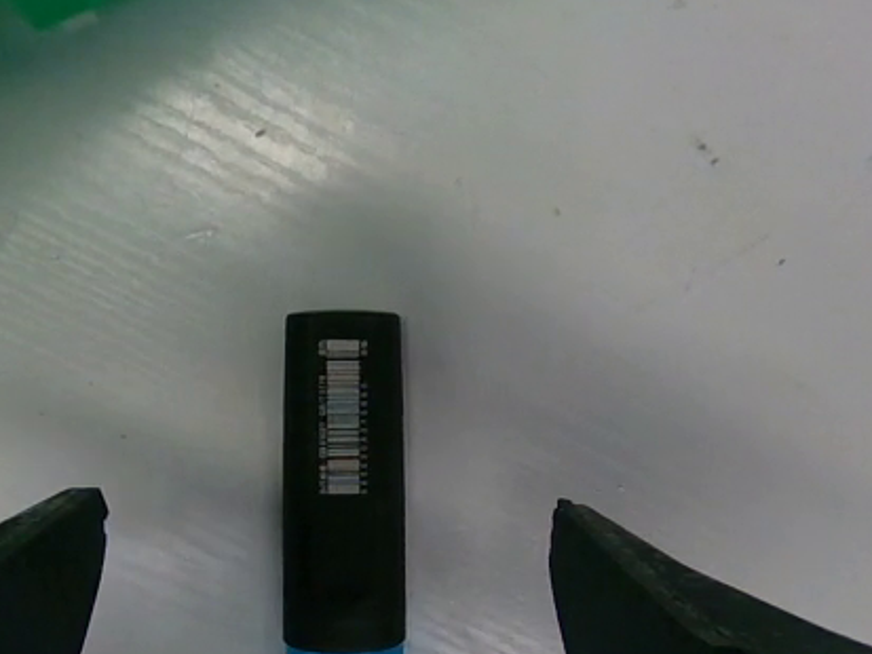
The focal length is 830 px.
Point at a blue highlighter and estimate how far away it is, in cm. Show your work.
Location: (343, 353)
Opposite edges: (283, 545), (404, 545)
Span in pixels = 404 - 283 = 121 px
True span ≈ 2.6 cm
Distance = focal length · true span / span in pixels = 830 · 2.6 / 121 = 17.8 cm
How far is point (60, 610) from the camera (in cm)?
12.9
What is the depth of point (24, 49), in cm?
16.4
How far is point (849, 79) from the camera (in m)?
0.175
